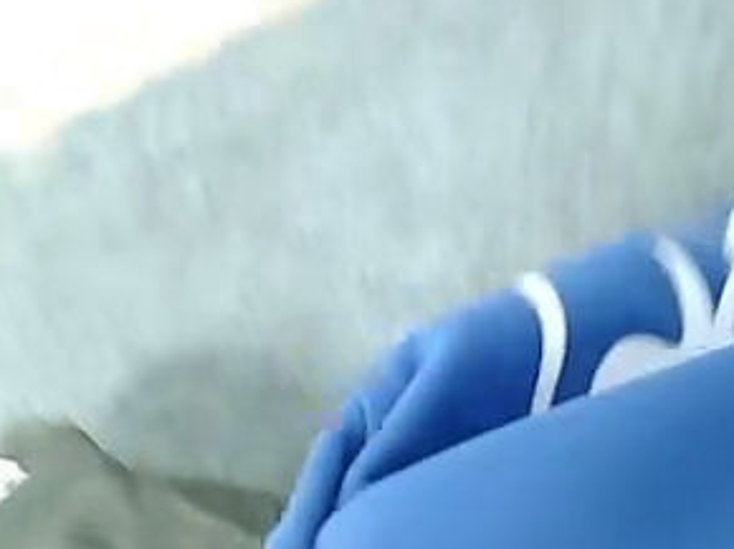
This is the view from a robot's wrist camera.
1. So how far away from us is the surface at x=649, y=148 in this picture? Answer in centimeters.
37.2 cm
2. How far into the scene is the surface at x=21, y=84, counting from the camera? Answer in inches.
18.5 in
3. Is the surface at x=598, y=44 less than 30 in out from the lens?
yes
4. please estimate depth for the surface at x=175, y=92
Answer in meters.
0.445 m
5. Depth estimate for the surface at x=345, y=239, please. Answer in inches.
15.7 in
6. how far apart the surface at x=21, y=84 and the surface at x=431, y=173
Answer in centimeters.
18.1 cm
